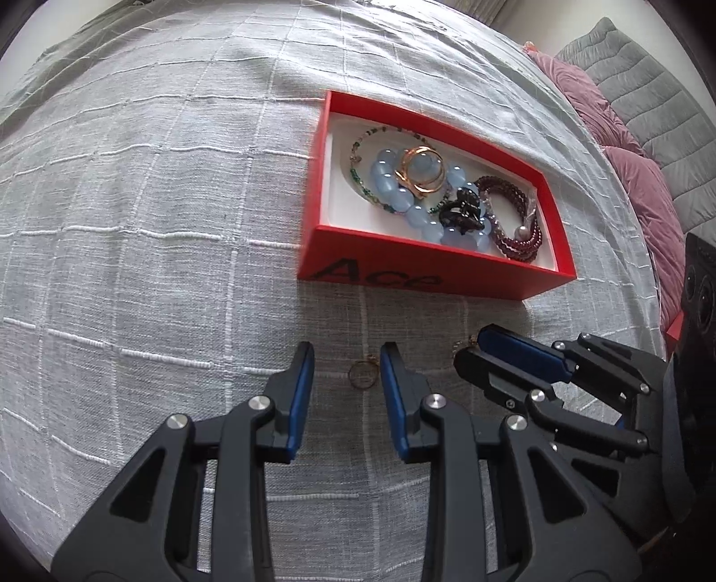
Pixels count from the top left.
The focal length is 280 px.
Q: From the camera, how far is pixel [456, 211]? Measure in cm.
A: 13.2 centimetres.
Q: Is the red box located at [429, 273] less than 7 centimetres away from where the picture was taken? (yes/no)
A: No.
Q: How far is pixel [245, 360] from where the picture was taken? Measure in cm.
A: 12.7 centimetres.
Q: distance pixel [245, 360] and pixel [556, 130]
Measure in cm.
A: 66.2 centimetres.
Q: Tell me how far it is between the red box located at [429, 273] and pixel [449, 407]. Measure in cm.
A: 7.5 centimetres.
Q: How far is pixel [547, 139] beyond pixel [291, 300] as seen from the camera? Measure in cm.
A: 18.8 centimetres.
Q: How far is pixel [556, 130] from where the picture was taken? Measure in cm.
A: 38.7 centimetres.
